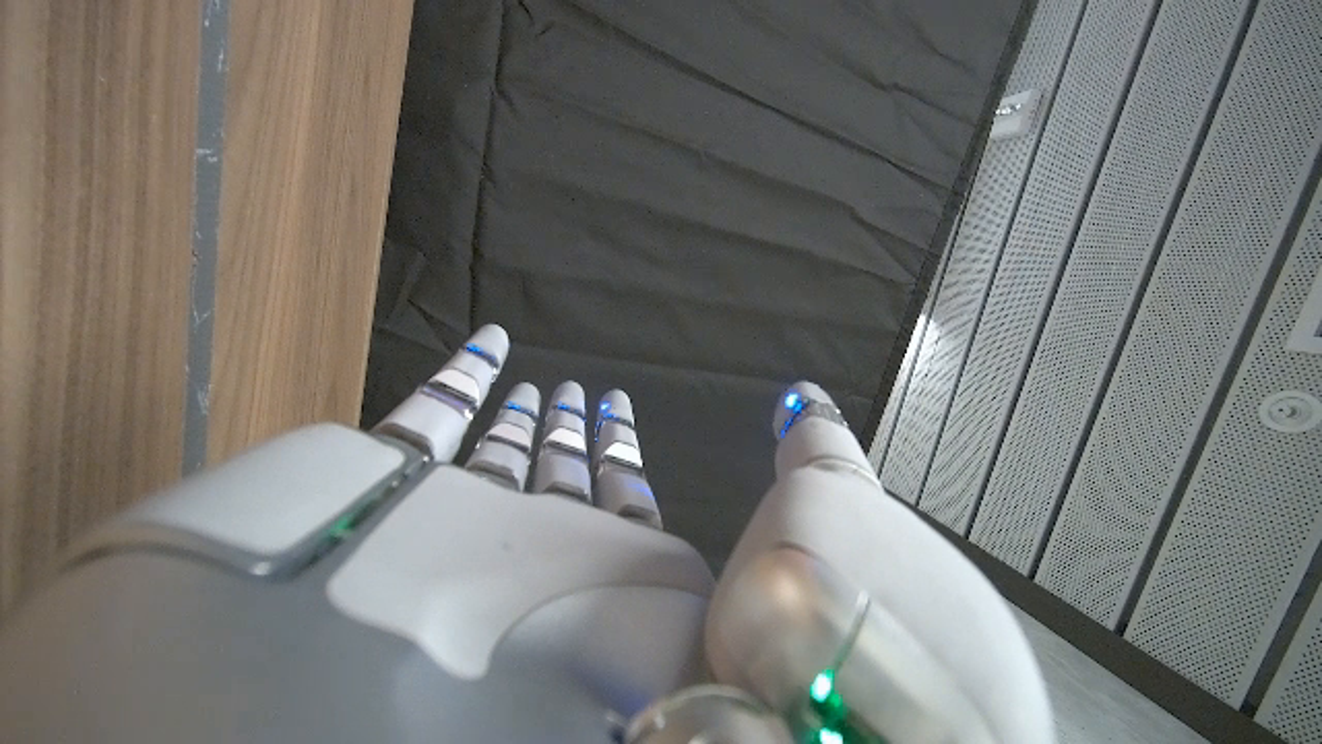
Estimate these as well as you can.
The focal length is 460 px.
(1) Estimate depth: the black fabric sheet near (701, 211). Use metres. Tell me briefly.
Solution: From the lens, the black fabric sheet near (701, 211) is about 0.677 m away.
